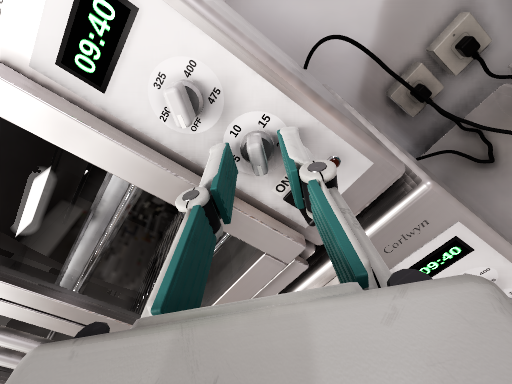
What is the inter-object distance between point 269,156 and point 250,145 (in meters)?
0.03

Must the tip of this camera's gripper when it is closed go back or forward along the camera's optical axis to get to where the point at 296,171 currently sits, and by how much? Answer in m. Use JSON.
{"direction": "back", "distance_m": 0.042}

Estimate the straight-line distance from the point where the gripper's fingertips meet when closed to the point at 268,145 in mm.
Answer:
22

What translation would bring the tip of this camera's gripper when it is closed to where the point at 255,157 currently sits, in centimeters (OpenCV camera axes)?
(-0.1, -0.4, 0.1)

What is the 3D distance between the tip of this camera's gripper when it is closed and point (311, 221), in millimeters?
64

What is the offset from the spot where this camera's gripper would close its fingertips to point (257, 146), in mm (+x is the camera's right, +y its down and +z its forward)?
(0, -11, -3)

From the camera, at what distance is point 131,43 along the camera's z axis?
160 mm

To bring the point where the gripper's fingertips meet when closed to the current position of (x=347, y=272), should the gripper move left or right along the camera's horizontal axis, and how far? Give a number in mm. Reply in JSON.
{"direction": "right", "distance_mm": 26}

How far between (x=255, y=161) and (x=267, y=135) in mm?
24

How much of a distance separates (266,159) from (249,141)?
19 millimetres

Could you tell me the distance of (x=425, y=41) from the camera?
0.57 meters

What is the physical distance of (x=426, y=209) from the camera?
0.23 m

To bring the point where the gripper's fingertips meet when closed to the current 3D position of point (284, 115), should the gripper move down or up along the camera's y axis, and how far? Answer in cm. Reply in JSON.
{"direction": "up", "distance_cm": 3.5}

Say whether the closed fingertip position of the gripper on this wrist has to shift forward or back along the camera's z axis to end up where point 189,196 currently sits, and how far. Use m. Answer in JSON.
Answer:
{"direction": "back", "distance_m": 0.040}

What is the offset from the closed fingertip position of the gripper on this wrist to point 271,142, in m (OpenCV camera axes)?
(0.010, -0.016, 0.015)

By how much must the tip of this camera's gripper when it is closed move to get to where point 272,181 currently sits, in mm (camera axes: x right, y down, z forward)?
(12, 9, 42)

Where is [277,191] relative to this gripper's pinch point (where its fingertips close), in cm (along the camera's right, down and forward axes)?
(1.6, 1.7, 4.6)

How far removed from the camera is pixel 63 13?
0.499 ft

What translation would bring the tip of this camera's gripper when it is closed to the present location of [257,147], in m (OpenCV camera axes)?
(0.000, -0.010, -0.003)

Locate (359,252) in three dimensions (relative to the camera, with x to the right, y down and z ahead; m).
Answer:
(0.031, 0.018, 0.080)
